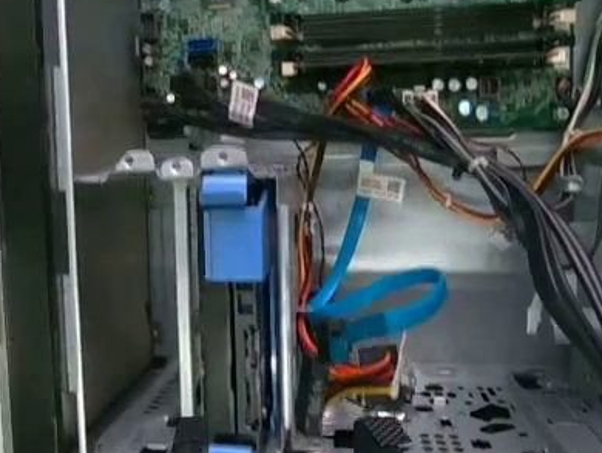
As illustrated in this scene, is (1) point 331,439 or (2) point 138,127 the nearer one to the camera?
(1) point 331,439

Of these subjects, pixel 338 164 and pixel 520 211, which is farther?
pixel 338 164

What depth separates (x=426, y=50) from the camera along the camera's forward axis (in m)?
0.34

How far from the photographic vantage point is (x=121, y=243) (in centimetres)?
33.0

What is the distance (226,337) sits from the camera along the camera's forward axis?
23.2 cm

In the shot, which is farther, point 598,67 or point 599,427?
point 598,67

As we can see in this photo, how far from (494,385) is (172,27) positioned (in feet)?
0.93

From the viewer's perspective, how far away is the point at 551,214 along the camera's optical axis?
0.28 meters

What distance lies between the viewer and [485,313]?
1.243 ft

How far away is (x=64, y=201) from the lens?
8.60 inches

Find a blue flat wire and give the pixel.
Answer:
(417, 311)

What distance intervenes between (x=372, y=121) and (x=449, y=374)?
169 mm

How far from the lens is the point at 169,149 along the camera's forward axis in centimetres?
37.2

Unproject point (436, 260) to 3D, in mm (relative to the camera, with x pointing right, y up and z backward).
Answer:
(80, -20, -378)

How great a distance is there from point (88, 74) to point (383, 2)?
17.3 centimetres

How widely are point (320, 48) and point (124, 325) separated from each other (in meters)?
0.19

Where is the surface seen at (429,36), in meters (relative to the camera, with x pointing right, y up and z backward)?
(0.070, 0.104, -0.338)

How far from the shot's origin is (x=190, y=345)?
23.5 cm
